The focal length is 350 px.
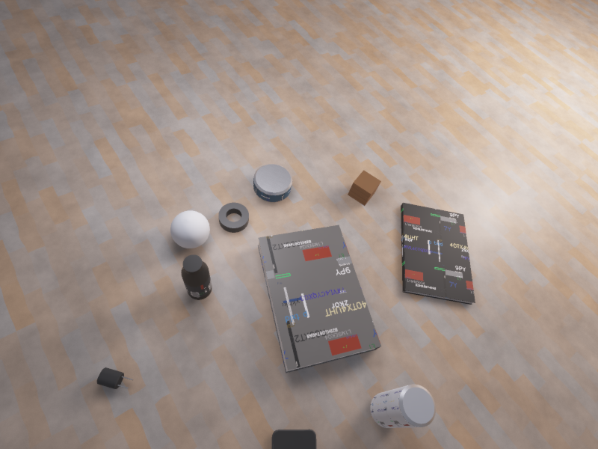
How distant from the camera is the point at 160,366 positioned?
58.5 cm

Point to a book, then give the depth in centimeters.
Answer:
(435,254), 75.5 centimeters

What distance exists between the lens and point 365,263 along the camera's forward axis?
0.735m

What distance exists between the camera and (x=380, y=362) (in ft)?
2.094

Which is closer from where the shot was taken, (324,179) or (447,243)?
(447,243)

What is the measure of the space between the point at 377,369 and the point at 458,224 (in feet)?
1.257

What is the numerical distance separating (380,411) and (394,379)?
8.8 cm

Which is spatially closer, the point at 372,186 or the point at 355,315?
the point at 355,315

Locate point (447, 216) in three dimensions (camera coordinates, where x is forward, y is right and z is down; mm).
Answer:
(811, 341, -18)

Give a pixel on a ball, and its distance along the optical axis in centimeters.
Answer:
(190,229), 64.2 centimeters

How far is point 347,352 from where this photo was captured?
0.606 m

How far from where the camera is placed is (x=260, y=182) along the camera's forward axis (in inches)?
29.82

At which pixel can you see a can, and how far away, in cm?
(272, 182), 76.1 cm

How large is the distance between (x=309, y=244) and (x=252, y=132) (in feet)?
1.127

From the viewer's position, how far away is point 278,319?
0.618 meters

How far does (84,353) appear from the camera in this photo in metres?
0.578

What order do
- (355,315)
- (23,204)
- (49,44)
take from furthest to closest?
1. (49,44)
2. (23,204)
3. (355,315)

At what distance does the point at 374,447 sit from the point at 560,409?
0.360 meters

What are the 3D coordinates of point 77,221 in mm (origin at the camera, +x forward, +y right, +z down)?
(691, -433, -5)

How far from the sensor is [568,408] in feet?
2.114
